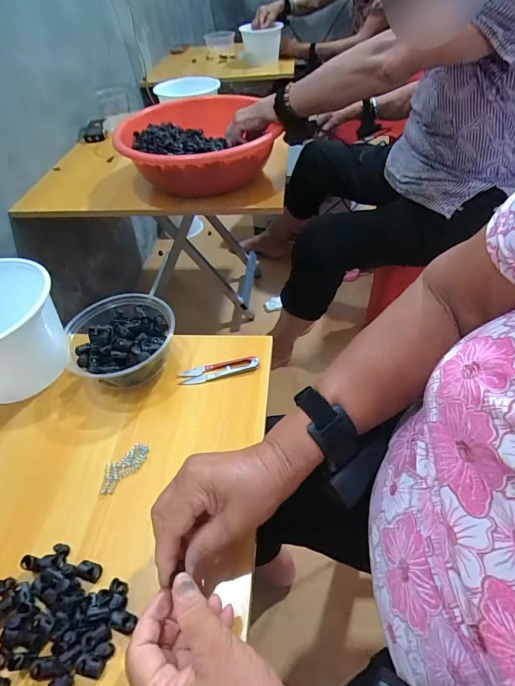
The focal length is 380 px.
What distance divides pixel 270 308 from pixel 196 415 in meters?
0.862

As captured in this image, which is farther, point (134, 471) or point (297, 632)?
point (297, 632)

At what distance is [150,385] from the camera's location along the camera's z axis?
471 mm

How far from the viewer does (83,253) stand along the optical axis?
111.0 cm

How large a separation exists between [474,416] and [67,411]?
1.407ft

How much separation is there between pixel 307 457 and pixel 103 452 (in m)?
0.236

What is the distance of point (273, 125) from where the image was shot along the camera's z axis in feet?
2.411

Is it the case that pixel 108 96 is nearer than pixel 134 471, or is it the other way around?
pixel 134 471

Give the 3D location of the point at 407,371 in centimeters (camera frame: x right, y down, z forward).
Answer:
(13.1, 2.5, 33.4)

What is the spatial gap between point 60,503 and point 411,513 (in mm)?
332

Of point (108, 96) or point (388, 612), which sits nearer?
point (388, 612)

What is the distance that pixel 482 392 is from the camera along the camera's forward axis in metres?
0.211

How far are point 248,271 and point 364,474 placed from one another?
103.8 cm

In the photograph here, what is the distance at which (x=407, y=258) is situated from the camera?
0.905 meters

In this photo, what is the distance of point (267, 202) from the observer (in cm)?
78.1

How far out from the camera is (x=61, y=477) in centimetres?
40.7

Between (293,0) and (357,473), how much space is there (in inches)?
67.50

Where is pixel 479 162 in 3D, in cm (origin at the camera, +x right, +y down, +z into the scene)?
(45.0, -36.6, 77.8)

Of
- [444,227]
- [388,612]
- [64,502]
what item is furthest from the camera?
[444,227]

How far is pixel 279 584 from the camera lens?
0.749 m

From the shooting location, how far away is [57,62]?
91.8 cm

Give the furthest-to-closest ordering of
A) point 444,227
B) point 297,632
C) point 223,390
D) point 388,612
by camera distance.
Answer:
point 444,227, point 297,632, point 223,390, point 388,612

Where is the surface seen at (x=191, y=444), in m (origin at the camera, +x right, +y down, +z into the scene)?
(-0.073, 0.113, 0.424)
